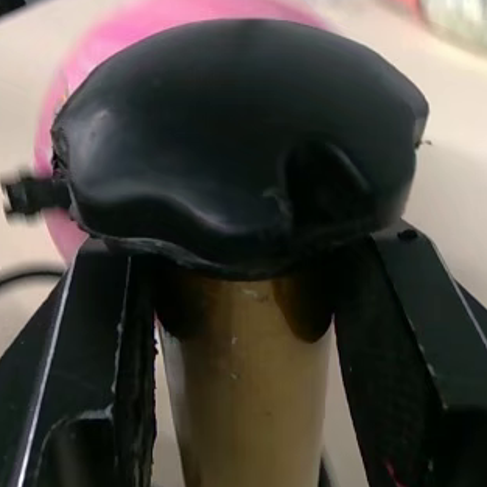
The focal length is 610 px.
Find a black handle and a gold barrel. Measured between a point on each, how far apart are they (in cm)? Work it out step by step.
Black handle: pixel (237, 147), depth ≈ 6.4 cm
Gold barrel: pixel (246, 427), depth ≈ 9.6 cm
Gap in the image plane ≈ 4.2 cm
Depth gap = 9.6 - 6.4 = 3.2 cm
Total distance = √(gap in the image plane² + depth gap²) = √(4.2² + 3.2²) = 5.3 cm
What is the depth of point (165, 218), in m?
0.06
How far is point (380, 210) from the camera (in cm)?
6.7
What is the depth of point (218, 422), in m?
0.10
